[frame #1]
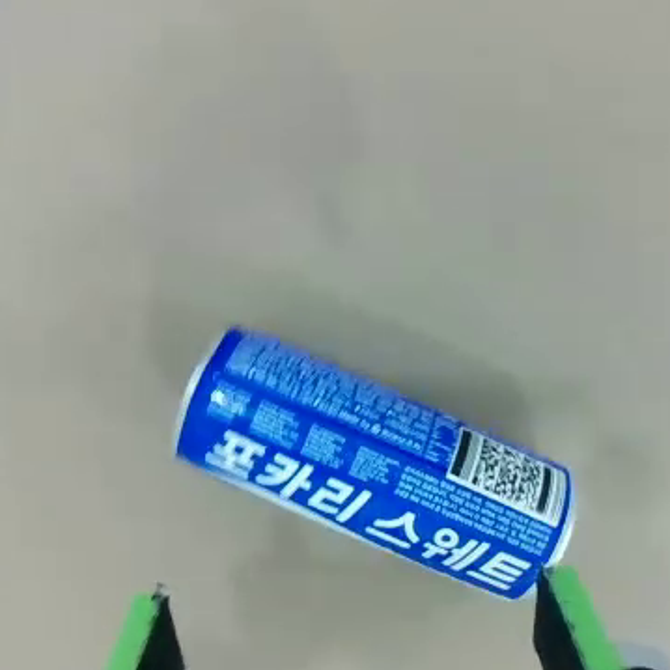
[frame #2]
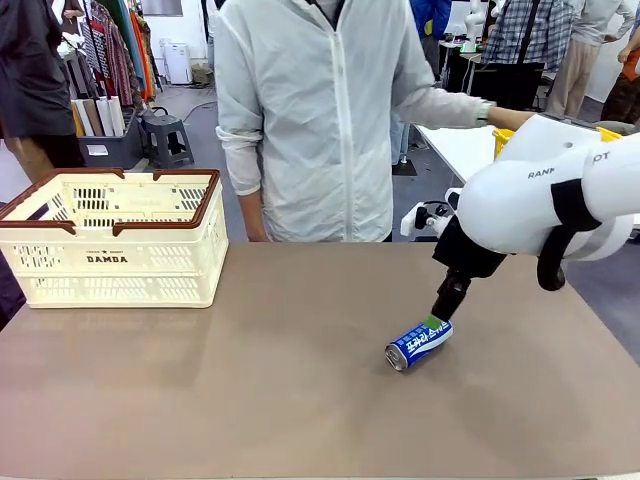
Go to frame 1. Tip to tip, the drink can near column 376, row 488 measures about 12.9 centimetres.
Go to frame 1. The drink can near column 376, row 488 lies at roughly 20.0 centimetres from the camera.
